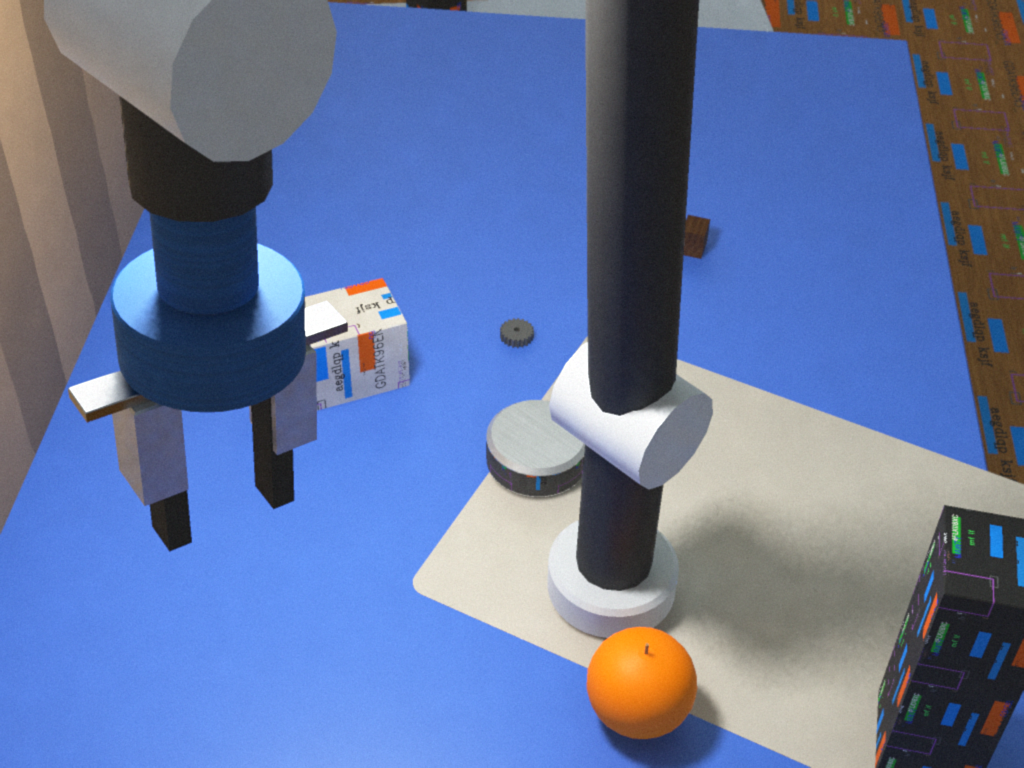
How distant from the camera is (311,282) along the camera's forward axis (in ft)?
4.511

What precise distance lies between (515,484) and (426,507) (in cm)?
7.5

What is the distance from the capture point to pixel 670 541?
116.0 centimetres

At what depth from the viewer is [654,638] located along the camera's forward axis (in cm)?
100.9

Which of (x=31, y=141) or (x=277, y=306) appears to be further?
(x=31, y=141)

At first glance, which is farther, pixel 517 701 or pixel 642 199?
pixel 517 701

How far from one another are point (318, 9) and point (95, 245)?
839mm

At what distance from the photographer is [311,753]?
101.9cm

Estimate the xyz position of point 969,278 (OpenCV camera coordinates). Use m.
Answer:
(0.815, -0.188, 2.587)

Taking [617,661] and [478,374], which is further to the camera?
[478,374]

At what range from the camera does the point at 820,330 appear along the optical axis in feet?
4.401

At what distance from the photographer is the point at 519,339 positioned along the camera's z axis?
1311mm

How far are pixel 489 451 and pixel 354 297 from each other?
185 mm

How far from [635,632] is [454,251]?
51.8 centimetres

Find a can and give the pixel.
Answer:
[532, 451]

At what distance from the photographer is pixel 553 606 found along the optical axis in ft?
3.650

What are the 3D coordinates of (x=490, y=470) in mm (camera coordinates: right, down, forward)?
(-18, 71, 1199)

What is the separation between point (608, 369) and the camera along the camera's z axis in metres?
0.920

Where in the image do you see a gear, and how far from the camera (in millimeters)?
[516, 333], 1317 millimeters
